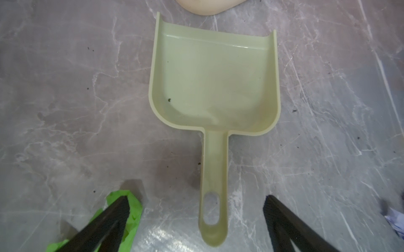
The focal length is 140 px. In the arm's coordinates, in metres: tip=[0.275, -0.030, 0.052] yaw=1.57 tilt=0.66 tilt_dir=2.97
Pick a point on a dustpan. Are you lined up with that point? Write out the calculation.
Dustpan: pixel (214, 83)
Spot straight below the gripper: (189, 189)
Offset right in the picture ≈ 0.026 m
Offset up in the picture ≈ 0.101 m
Picture right, in the arm's axes = (cos(yaw), sin(yaw)) = (cos(1.57), sin(1.57)) = (0.001, 1.000)
Picture up, in the arm's axes = (-sin(yaw), cos(yaw)) = (-1.000, 0.001)
Move = offset right · picture right + offset up · picture up = 0.026 · (0.001, 1.000) + 0.101 · (-1.000, 0.001) = (-0.101, 0.026) m
Target = tip + move = (0.275, -0.030) + (-0.101, 0.026) = (0.174, -0.004) m
Length of the move = √((-0.101)² + 0.026²) = 0.104 m
Lined up (within 0.02 m)? 0.104 ≥ 0.02, so no
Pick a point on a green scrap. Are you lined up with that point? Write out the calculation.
Green scrap: pixel (135, 212)
Spot straight below the gripper: (189, 189)
Offset right in the picture ≈ -0.046 m
Offset up in the picture ≈ -0.014 m
Picture right, in the arm's axes = (cos(yaw), sin(yaw)) = (cos(1.57), sin(1.57)) = (0.001, 1.000)
Picture up, in the arm's axes = (-sin(yaw), cos(yaw)) = (-1.000, 0.001)
Move = offset right · picture right + offset up · picture up = -0.046 · (0.001, 1.000) + (-0.014) · (-1.000, 0.001) = (0.014, -0.046) m
Target = tip + move = (0.275, -0.030) + (0.014, -0.046) = (0.289, -0.076) m
Length of the move = √(0.014² + (-0.046)²) = 0.048 m
Lined up (within 0.02 m)? 0.048 ≥ 0.02, so no
